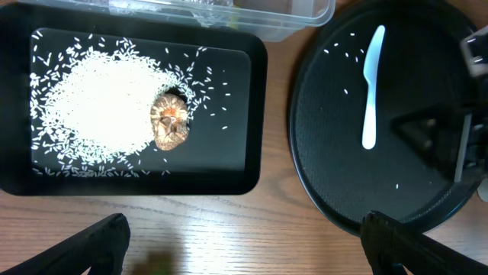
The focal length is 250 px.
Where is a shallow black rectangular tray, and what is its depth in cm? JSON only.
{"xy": [214, 163], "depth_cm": 32.3}
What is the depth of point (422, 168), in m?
0.392
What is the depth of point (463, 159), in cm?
20.2
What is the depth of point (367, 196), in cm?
37.7
